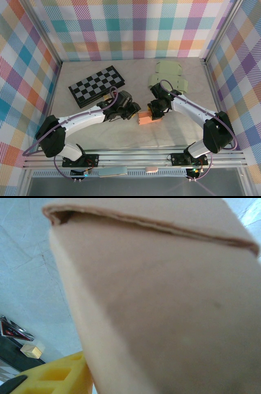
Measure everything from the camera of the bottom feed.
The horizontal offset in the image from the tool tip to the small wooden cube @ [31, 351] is 20 cm left.
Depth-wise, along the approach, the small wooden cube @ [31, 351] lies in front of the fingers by 18 cm.
